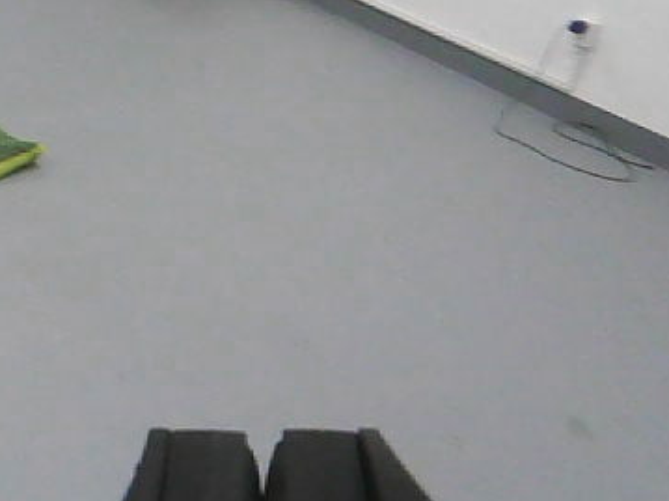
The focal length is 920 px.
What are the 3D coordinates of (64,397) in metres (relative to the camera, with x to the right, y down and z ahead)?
(-0.457, 0.250, 1.527)

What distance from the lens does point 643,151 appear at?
333.3 cm

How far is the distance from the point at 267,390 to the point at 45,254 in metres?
0.602

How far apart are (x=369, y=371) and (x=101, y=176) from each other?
36.70 inches

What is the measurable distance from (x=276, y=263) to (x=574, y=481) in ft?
2.628

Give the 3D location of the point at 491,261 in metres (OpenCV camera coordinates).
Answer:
(0.387, 0.029, 2.336)

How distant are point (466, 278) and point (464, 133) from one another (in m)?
1.053

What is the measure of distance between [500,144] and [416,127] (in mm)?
284

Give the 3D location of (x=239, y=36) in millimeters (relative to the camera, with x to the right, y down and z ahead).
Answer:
(-382, -857, 3669)

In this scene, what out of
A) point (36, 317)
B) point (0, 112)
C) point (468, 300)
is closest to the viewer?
point (36, 317)

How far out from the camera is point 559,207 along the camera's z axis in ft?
8.980

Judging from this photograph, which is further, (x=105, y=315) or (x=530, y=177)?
(x=530, y=177)

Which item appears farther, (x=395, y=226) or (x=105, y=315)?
(x=395, y=226)

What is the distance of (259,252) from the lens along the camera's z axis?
2123 millimetres

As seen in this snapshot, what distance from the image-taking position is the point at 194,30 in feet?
11.812

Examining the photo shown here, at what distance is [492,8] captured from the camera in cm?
367.1

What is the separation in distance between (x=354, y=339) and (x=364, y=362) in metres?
0.073

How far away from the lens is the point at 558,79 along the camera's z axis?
3527mm

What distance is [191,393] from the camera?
63.52 inches

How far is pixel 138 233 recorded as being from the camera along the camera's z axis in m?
2.079

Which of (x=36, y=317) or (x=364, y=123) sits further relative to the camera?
(x=364, y=123)

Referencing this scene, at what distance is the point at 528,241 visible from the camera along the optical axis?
2.484m

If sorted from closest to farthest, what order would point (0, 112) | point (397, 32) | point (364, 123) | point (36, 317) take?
point (36, 317) → point (0, 112) → point (364, 123) → point (397, 32)
